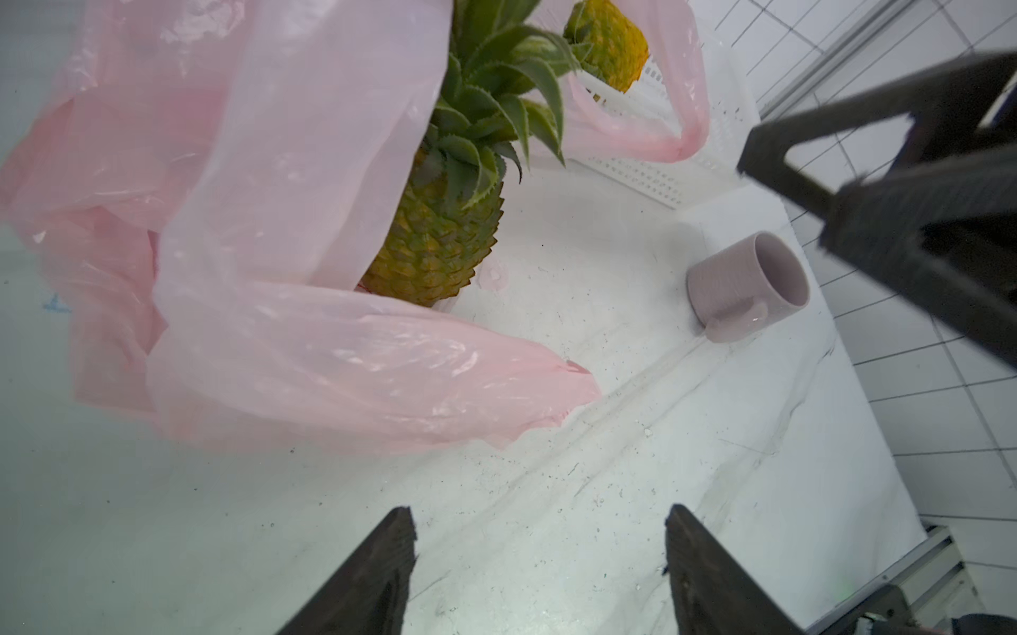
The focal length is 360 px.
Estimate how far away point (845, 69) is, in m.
0.64
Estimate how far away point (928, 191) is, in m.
0.07
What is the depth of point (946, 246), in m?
0.08
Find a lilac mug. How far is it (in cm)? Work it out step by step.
Location: (748, 285)
Edges: (727, 247), (767, 326)
Apparent size = sqrt((767 - 727)**2 + (326 - 247)**2) = 89 px
Real size ~ 9.0 cm
Depth = focal length * real size / apparent size = 360 * 9.0 / 89 = 36.4 cm
